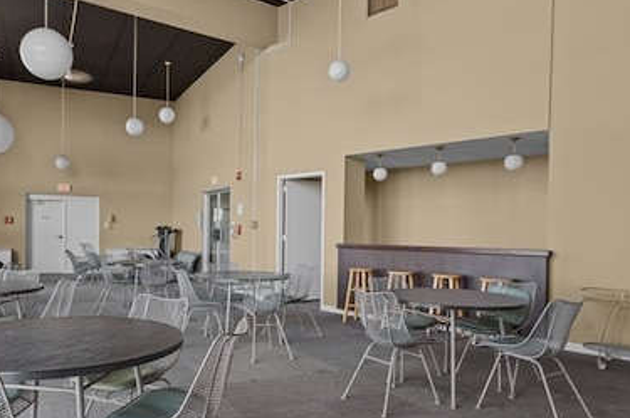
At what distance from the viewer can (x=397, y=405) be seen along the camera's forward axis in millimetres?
3489

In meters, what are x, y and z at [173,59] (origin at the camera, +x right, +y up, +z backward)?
(-2.91, 3.02, -10.06)

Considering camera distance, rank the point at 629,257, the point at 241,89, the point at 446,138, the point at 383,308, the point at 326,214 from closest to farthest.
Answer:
the point at 383,308, the point at 629,257, the point at 446,138, the point at 326,214, the point at 241,89

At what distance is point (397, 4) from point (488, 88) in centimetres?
186

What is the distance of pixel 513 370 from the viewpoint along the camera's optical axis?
433 centimetres

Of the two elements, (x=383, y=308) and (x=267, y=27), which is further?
(x=267, y=27)

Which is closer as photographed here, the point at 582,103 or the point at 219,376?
the point at 219,376

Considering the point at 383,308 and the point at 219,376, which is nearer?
the point at 219,376

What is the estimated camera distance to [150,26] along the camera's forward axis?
8304 millimetres

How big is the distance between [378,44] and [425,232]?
3124 millimetres

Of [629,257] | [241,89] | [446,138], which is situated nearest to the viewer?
[629,257]

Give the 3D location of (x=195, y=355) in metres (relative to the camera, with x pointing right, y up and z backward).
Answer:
(-1.17, -1.43, -4.65)

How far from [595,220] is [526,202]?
6.94 ft

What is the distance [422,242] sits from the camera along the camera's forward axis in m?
8.50

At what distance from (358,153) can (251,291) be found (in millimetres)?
2856

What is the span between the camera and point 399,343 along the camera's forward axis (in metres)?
3.46

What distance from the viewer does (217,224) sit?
1055 centimetres

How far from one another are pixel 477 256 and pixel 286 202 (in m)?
3.37

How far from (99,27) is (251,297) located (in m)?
5.82

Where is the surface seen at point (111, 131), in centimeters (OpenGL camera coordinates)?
(-503, 189, -1188)

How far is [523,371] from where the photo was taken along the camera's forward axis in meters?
4.47

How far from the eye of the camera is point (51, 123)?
11.2 m

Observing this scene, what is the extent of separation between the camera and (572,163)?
5523 mm
